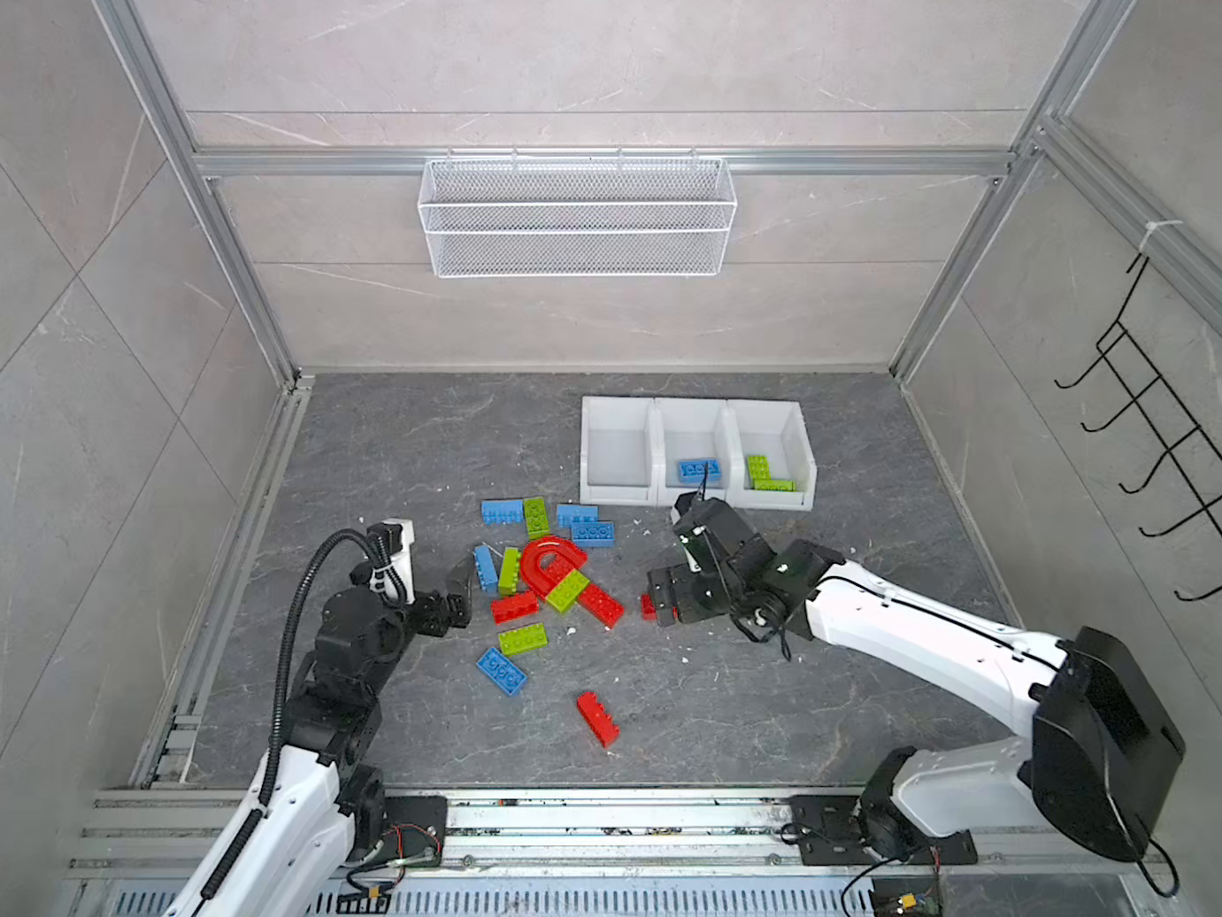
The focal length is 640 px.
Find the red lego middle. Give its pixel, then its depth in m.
(607, 609), 0.915 m
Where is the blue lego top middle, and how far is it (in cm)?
(566, 514), 99.6 cm
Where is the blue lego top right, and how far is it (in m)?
(588, 535), 0.987 m
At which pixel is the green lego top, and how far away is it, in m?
(535, 509), 1.017 m
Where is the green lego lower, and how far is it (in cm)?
(537, 633), 89.9 cm
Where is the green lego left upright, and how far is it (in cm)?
(510, 574), 93.8 cm
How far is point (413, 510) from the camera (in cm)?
104.0
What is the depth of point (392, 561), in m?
0.685
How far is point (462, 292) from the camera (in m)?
1.136
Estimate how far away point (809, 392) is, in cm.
121.2
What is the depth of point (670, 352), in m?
1.248
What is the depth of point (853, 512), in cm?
103.9
